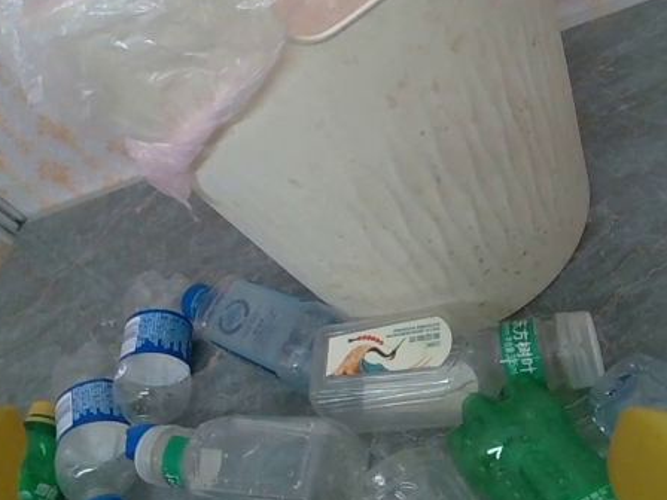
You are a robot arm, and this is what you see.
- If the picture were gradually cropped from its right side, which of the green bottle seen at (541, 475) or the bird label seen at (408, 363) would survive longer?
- The bird label.
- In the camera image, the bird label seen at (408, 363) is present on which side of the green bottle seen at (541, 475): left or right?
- Left.
